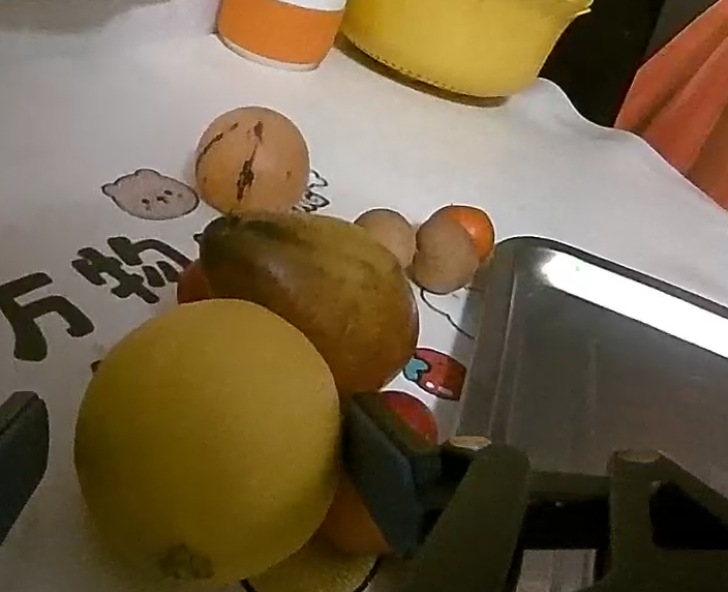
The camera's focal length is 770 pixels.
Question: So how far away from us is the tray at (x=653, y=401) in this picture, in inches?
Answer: 11 inches or so.

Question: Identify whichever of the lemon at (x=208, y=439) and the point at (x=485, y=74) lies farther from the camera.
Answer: The point at (x=485, y=74), it's more distant.

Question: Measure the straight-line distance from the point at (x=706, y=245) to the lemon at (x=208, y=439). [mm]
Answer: Estimated: 455 millimeters.

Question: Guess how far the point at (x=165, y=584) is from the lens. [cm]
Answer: 15 centimeters from the camera.

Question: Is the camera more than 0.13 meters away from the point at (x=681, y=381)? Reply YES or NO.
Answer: YES

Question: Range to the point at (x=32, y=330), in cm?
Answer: Somewhere near 20 centimeters.

